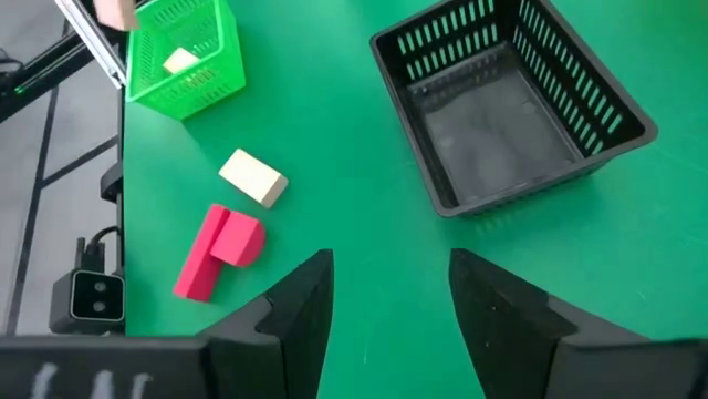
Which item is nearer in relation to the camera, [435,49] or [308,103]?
[435,49]

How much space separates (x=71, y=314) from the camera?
0.276 meters

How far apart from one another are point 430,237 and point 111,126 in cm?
221.7

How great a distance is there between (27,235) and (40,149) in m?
0.613

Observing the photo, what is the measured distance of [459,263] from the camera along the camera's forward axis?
96mm

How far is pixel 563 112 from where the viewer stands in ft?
0.767

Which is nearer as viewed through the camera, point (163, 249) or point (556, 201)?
point (556, 201)

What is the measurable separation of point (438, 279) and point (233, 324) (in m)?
0.191

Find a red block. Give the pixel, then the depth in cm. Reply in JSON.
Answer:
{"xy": [217, 249], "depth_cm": 27.9}

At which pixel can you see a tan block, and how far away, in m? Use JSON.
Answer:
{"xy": [253, 176], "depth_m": 0.304}

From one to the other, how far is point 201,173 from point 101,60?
27.5cm

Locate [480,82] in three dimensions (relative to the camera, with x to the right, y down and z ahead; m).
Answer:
(0.098, -0.094, 0.280)

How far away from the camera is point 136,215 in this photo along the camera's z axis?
1.185 feet

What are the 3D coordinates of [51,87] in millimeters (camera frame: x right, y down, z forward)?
(-474, -180, 552)

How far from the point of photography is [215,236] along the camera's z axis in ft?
0.931

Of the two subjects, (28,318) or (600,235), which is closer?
(600,235)

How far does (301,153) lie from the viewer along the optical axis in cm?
31.8

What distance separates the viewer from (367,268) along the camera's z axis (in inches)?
10.05

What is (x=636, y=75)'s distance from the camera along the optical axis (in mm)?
238
